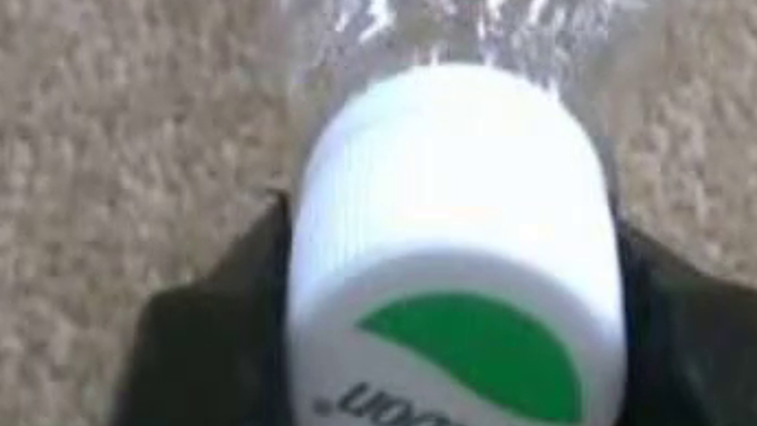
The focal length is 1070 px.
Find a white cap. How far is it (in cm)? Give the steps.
Location: (457, 279)
Opposite edges: (288, 304), (618, 284)
Apparent size = √((618 - 288)² + (304 - 284)²) = 331 px
Actual size ≈ 3.2 cm
Distance = focal length · actual size / apparent size = 1070 · 3.2 / 331 = 10.3 cm
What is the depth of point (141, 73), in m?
0.152
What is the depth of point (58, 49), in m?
0.152
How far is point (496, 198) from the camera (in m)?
0.099
